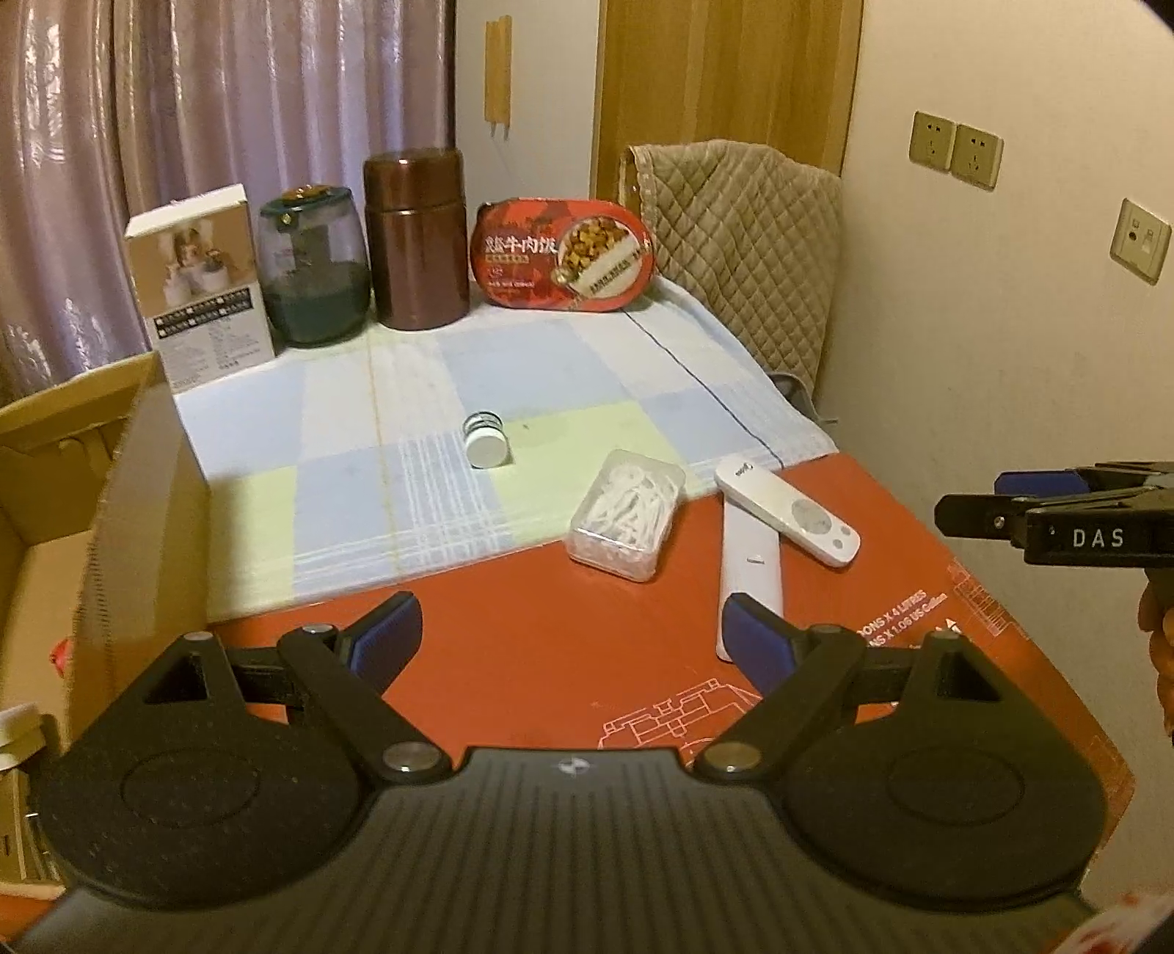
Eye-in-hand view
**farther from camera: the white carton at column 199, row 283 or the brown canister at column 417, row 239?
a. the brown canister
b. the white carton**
a.

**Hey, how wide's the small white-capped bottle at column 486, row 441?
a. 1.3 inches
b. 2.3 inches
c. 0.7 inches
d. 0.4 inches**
a.

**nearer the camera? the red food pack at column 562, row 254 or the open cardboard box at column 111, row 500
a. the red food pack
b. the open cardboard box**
b.

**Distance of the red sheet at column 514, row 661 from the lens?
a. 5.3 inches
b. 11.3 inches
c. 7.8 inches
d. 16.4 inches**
b.

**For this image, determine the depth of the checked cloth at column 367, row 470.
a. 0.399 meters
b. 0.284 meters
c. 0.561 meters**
a.

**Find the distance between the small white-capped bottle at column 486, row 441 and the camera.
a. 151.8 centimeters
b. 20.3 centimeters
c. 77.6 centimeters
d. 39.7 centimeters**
d.

